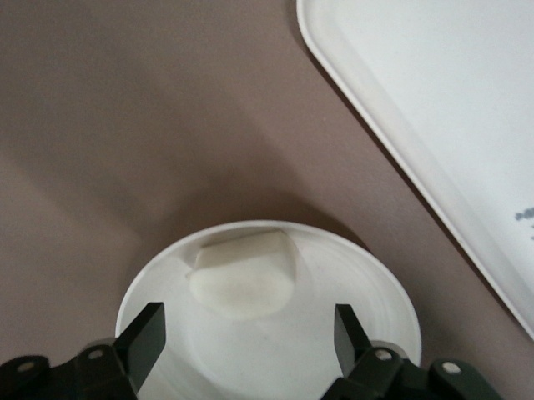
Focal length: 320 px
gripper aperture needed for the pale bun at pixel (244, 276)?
2.6 inches.
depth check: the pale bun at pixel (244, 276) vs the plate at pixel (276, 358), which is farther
The plate.
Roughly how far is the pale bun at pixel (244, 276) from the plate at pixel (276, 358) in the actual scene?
3.2 inches.
